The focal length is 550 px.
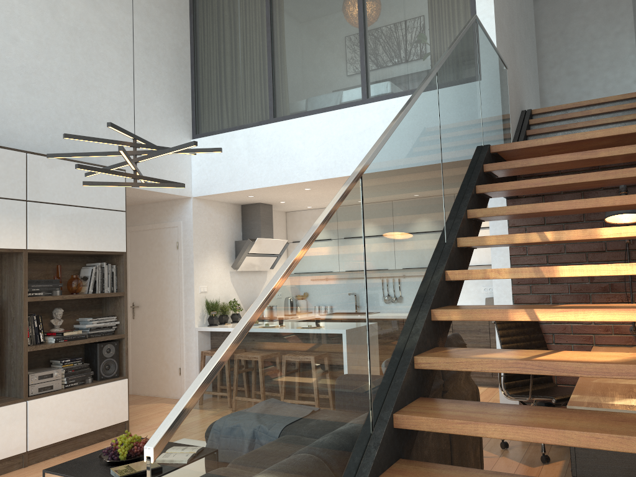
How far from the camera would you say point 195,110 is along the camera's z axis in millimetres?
6682

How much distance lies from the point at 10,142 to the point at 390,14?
3715mm

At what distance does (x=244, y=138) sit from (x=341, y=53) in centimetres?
144

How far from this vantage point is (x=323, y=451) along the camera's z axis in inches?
65.2

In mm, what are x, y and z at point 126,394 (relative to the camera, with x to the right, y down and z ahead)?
(-1787, 1456, 5135)

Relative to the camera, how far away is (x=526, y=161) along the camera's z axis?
3.52m

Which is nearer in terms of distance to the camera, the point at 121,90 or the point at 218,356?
the point at 218,356

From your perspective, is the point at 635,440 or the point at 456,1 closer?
the point at 635,440

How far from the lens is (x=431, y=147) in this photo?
2.83 m

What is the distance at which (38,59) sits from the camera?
196 inches

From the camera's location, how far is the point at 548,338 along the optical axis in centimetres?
461

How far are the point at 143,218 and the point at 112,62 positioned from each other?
204 cm

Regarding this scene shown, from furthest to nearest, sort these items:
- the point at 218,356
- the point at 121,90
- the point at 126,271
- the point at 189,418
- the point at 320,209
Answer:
the point at 320,209 → the point at 121,90 → the point at 126,271 → the point at 218,356 → the point at 189,418

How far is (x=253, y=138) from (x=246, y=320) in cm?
503

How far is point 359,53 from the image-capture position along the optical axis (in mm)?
5611

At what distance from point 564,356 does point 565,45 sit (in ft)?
25.4

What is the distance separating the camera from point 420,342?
2.35 meters

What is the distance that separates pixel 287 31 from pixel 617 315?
4.96m

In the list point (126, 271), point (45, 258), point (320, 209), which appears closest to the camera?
point (45, 258)

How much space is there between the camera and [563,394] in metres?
3.97

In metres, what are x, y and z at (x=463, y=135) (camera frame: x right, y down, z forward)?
(0.91, -0.64, 3.42)

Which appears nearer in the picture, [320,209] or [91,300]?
[91,300]

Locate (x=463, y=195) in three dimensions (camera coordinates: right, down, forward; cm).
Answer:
(87, -26, 331)
